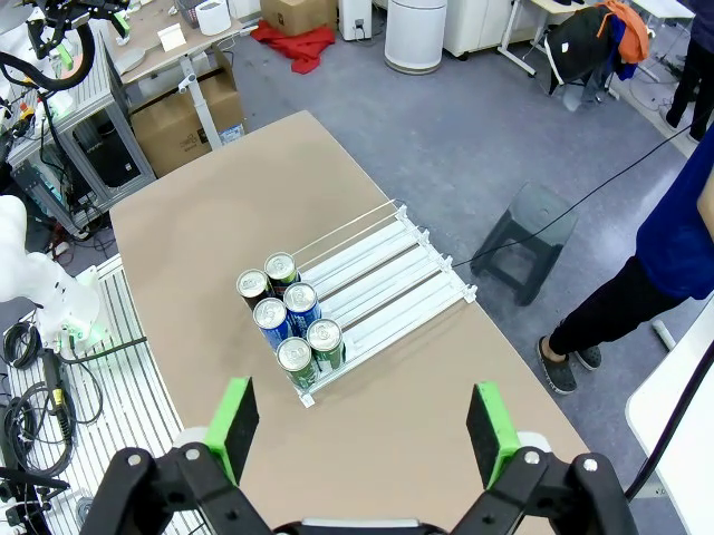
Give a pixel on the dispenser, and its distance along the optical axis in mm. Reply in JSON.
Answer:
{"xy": [389, 268], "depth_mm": 790}

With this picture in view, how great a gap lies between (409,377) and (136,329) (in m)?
0.660

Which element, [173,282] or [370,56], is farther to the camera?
[370,56]

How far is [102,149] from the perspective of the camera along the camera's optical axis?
75.58 inches

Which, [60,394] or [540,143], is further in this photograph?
[540,143]

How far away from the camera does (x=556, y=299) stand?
67.95 inches

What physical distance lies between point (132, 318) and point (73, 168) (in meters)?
1.515

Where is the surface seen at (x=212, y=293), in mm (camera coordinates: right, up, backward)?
(-293, -35, -780)

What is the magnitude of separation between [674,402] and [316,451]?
2.477 ft

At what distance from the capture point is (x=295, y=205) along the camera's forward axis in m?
0.877

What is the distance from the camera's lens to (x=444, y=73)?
2.451m

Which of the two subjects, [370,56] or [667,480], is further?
[370,56]

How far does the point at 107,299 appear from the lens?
3.038 feet

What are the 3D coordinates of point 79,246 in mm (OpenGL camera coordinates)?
(-1549, 166, -1869)

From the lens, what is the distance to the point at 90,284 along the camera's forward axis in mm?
925

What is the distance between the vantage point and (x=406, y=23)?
2.072 m

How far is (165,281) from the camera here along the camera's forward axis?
2.606 feet

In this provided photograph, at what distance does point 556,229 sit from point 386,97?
143.0 centimetres
